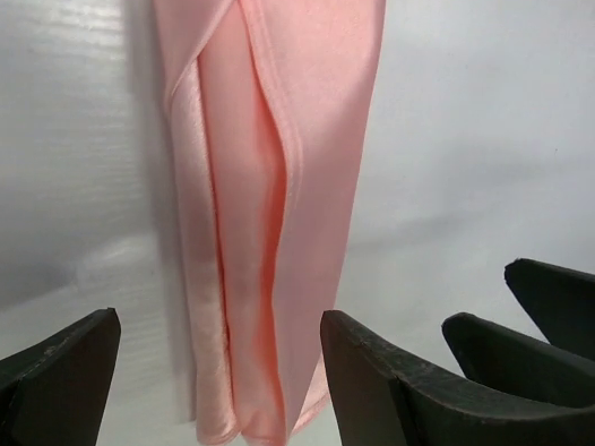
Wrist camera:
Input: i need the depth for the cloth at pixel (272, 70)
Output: about 14.9 cm
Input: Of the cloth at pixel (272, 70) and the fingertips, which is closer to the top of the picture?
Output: the cloth at pixel (272, 70)
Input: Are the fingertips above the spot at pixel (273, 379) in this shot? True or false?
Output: true
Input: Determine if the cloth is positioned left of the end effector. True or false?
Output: false
